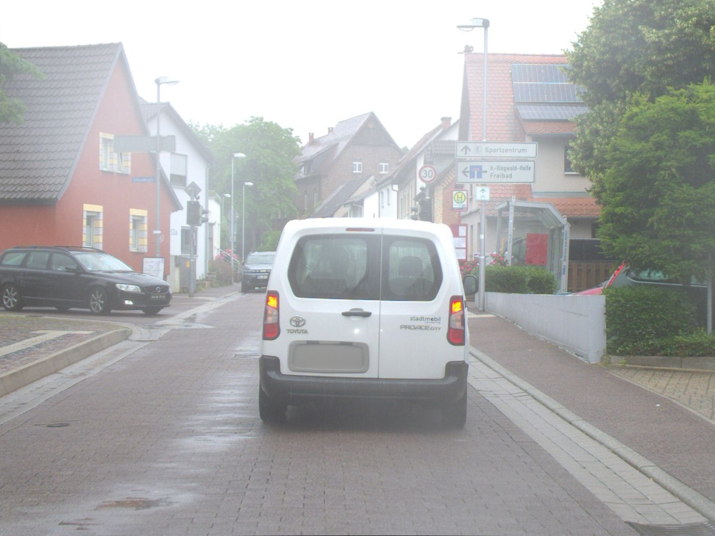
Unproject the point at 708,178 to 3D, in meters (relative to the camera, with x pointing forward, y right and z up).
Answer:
(19.93, 4.56, 1.16)

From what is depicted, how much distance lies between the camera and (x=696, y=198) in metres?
19.3

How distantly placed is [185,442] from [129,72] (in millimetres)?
38157

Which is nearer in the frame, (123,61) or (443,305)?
(443,305)

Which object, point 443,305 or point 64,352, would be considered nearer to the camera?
point 443,305

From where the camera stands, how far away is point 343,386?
12.3 m

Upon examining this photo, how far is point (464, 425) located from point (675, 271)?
9.30 meters

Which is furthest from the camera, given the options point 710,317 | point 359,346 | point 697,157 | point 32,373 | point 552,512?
point 710,317

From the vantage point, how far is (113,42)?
161ft

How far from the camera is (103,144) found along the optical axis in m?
47.5

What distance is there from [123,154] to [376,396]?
124 ft

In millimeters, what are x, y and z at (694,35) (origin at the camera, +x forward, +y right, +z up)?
(34408, 7579, 5193)

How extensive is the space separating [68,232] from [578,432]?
34247 mm

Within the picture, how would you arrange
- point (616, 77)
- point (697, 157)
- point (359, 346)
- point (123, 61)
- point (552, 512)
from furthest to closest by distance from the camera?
1. point (123, 61)
2. point (616, 77)
3. point (697, 157)
4. point (359, 346)
5. point (552, 512)

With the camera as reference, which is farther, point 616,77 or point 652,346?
point 616,77

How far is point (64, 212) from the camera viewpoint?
150ft

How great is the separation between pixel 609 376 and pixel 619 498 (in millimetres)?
8738

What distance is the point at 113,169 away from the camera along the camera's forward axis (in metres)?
48.1

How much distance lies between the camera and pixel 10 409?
1469 cm

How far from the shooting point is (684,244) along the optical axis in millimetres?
19511

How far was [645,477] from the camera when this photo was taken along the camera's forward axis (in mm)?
10653

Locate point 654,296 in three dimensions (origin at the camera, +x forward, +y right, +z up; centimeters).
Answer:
(1981, 383, -36)

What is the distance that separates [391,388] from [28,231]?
116ft
